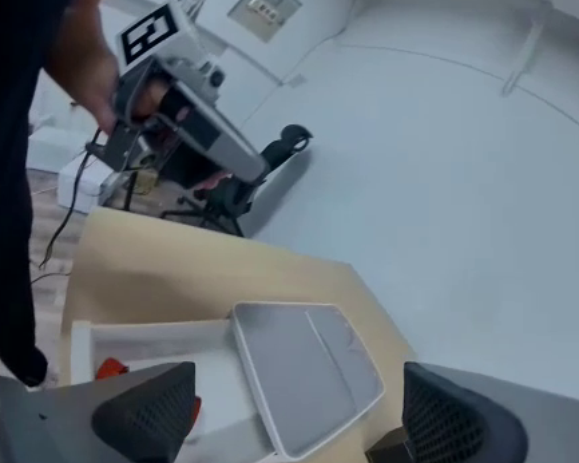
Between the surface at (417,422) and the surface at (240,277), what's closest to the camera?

surface at (417,422)

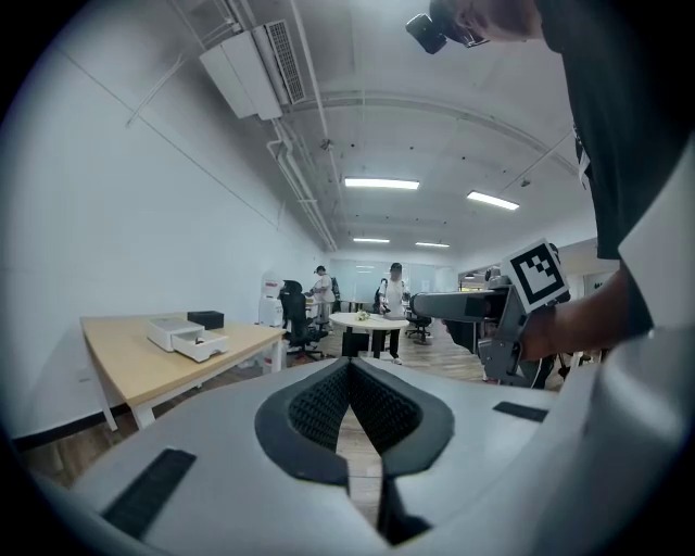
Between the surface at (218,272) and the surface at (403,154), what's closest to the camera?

surface at (218,272)

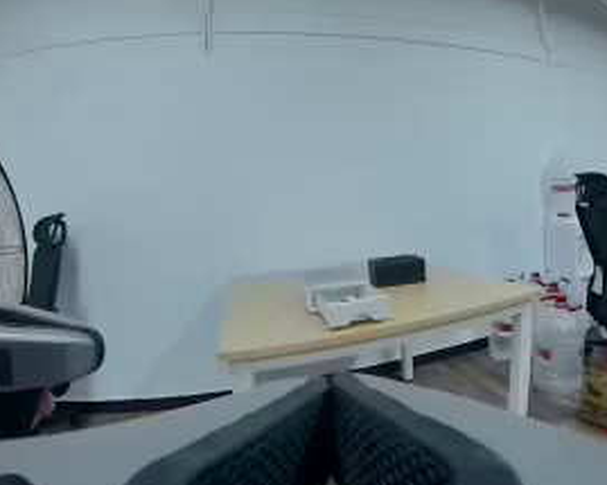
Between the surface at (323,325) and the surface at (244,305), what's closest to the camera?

surface at (323,325)

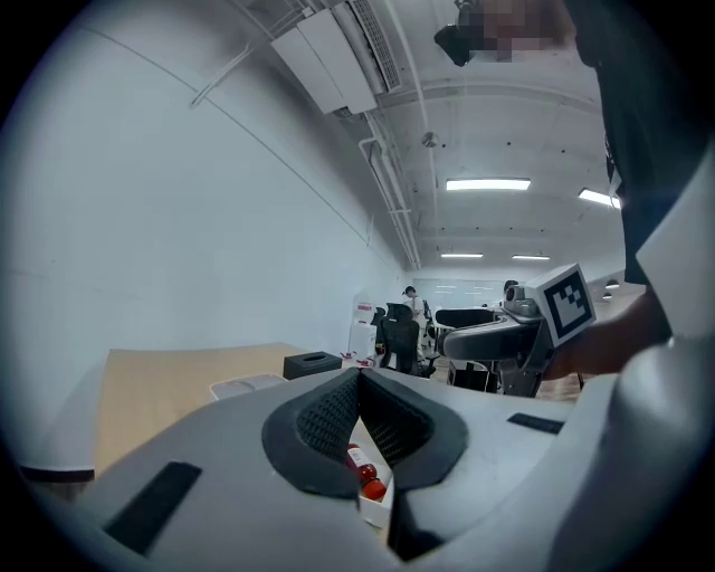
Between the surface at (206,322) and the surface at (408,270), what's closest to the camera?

surface at (206,322)

